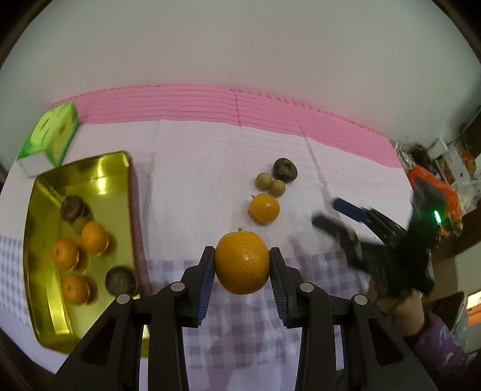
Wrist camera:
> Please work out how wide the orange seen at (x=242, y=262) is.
3 centimeters
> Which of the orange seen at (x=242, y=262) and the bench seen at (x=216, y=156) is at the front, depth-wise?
the orange
